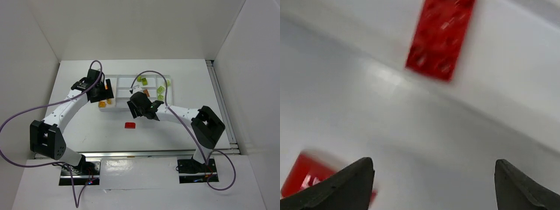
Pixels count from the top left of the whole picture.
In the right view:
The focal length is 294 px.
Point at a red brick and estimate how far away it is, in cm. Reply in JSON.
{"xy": [443, 25], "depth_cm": 18.4}
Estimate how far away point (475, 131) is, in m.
0.216
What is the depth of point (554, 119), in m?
0.215
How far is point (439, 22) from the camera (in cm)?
18.4
